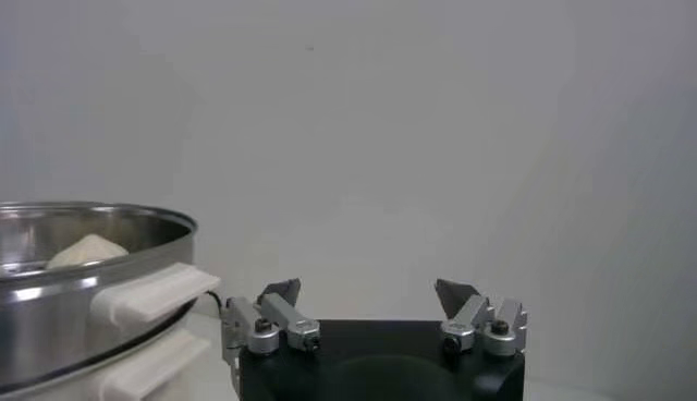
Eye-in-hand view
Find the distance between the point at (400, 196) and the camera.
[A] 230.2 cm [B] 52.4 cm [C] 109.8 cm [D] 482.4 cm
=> B
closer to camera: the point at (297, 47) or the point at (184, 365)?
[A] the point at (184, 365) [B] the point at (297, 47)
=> A
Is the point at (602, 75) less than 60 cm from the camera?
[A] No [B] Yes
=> B
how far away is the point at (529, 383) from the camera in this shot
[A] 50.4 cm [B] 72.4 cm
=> A
